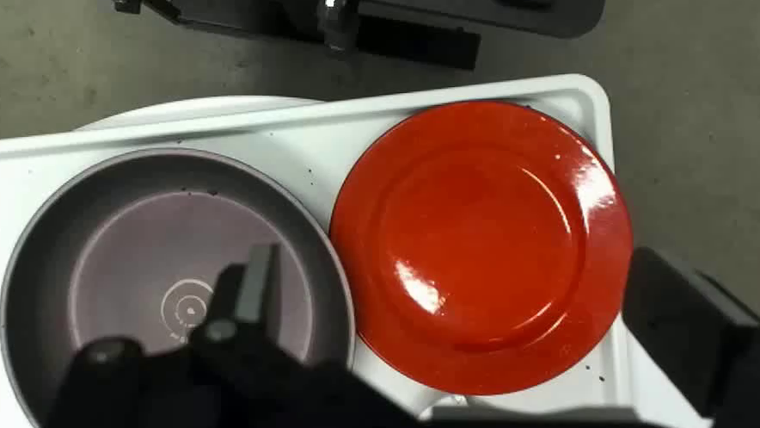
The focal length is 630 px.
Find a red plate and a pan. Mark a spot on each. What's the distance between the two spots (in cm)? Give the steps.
Red plate: pixel (481, 232), depth ≈ 54.8 cm
Pan: pixel (164, 213), depth ≈ 57.8 cm
Difference in the image plane ≈ 28.4 cm
Depth difference = 57.8 - 54.8 = 3.0 cm
Distance = √(difference in the image plane² + depth difference²) = √(28.4² + 3.0²) = 28.6 cm
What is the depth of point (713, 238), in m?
1.24
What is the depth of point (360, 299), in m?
0.56
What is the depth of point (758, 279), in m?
1.23
